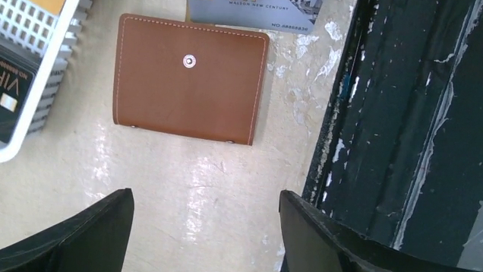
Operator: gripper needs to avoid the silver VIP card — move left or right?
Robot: left
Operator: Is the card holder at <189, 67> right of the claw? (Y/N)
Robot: N
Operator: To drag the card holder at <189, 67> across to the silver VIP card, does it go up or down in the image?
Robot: up
